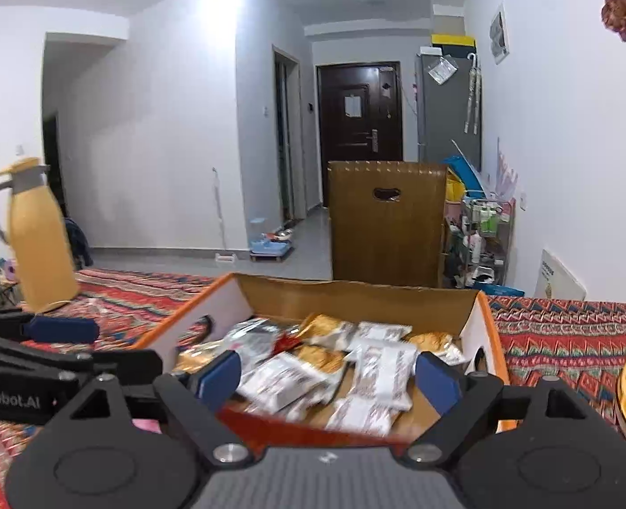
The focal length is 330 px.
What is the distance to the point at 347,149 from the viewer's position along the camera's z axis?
4.419 metres

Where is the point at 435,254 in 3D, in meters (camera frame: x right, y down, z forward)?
(0.389, -0.005, 1.007)

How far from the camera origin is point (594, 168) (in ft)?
2.318

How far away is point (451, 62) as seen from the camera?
225.6cm

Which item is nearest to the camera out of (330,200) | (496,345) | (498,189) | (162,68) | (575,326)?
(496,345)

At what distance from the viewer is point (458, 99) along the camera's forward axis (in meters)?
2.350

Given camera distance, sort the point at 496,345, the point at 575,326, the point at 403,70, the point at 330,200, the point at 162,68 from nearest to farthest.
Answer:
the point at 496,345, the point at 575,326, the point at 330,200, the point at 162,68, the point at 403,70

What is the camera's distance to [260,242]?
2.910 meters

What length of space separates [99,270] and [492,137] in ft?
7.890

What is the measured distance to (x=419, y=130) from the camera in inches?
102.76

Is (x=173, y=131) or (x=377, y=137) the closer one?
(x=173, y=131)

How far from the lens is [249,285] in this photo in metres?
0.445

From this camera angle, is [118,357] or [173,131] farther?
[173,131]

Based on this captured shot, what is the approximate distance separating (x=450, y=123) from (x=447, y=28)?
51.03 inches

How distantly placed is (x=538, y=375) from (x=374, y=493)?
13.77 inches

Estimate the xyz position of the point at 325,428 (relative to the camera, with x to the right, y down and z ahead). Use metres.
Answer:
(0.007, 0.107, 0.184)

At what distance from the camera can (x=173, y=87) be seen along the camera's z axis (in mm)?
2532

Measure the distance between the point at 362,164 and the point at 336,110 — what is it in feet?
12.002

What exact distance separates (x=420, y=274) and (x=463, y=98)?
2094 millimetres

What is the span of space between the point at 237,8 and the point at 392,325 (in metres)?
2.972

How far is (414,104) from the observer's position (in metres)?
3.969

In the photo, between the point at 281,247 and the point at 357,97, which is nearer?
the point at 281,247

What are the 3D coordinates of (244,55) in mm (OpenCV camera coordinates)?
(-611, -1729, 2456)
